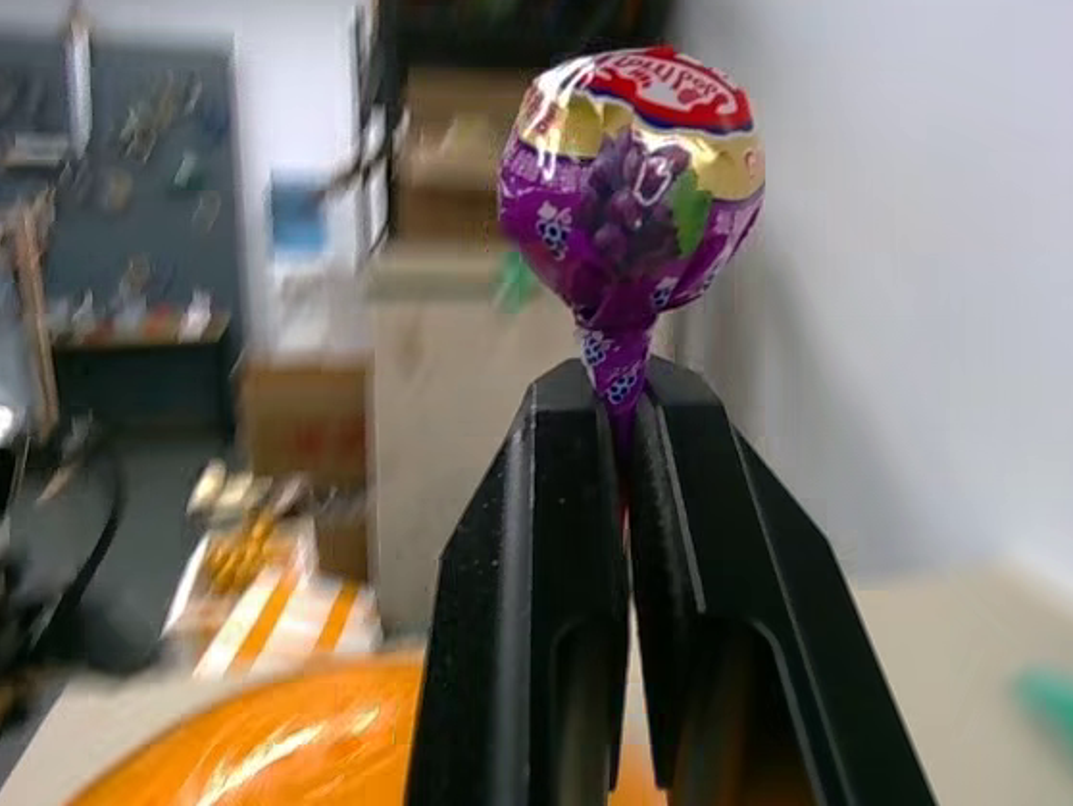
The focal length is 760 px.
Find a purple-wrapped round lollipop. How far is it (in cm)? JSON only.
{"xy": [635, 201], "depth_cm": 7.9}
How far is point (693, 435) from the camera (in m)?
0.076
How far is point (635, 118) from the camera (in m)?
0.082
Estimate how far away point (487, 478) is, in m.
0.074
